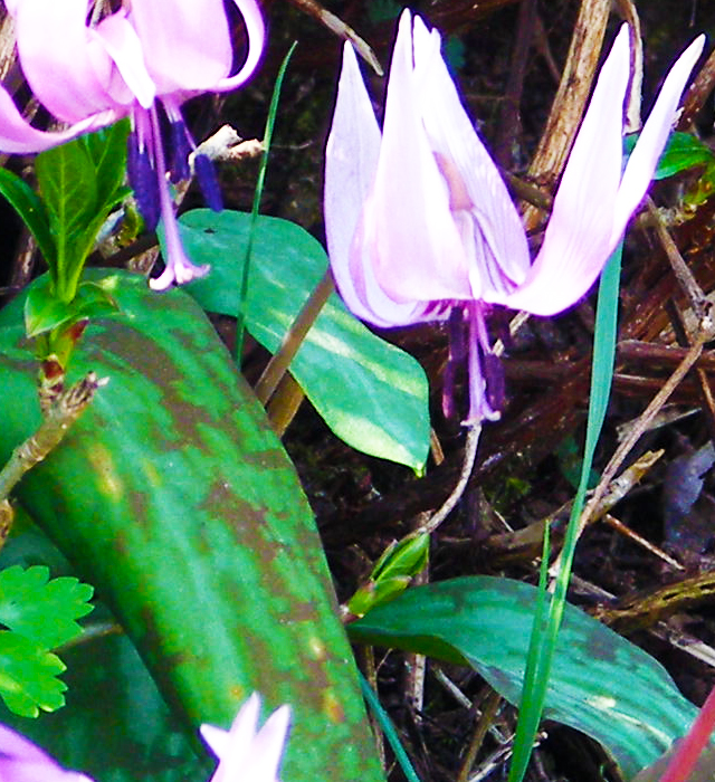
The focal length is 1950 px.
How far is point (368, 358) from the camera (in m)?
0.346
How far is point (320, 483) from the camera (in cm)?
48.4
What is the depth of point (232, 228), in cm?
36.9
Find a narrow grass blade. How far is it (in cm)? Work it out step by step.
Location: (256, 204)
Opposite edges: (236, 361), (294, 41)
Size in the image = sqrt((294 - 236)**2 + (361 - 41)**2) = 325 px
Physical size ~ 5.6 cm
Distance = focal length * physical size / size in the image = 1950 * 5.6 / 325 = 33.6 cm
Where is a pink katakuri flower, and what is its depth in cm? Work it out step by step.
Location: (466, 209)
Opposite edges: (329, 242), (660, 152)
Size in the image = sqrt((660 - 329)**2 + (242 - 152)**2) = 343 px
Physical size ~ 4.8 cm
Distance = focal length * physical size / size in the image = 1950 * 4.8 / 343 = 27.3 cm
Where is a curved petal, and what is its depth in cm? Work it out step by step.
Location: (412, 199)
Opposite edges: (403, 13), (423, 299)
Size in the image = sqrt((423 - 403)**2 + (299 - 13)**2) = 287 px
Physical size ~ 3.9 cm
Distance = focal length * physical size / size in the image = 1950 * 3.9 / 287 = 26.5 cm
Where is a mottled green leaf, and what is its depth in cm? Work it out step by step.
Location: (577, 674)
Opposite edges: (385, 603), (687, 724)
Size in the image = sqrt((687 - 385)**2 + (724 - 603)**2) = 325 px
Physical size ~ 5.8 cm
Distance = focal length * physical size / size in the image = 1950 * 5.8 / 325 = 34.8 cm
